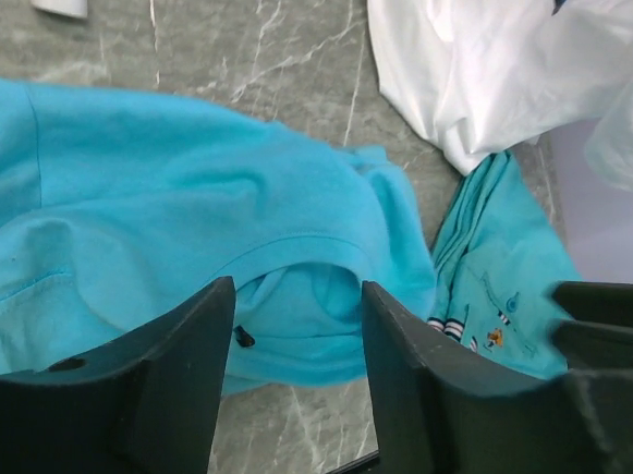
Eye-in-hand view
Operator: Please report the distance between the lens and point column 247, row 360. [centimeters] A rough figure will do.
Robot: 28
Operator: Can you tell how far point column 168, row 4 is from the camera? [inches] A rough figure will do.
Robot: 12
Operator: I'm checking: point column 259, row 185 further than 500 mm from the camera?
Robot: No
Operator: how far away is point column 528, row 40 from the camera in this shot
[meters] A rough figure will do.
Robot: 0.47
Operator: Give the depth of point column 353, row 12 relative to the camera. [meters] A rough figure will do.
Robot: 0.43
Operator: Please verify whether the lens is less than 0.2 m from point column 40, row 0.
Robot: No
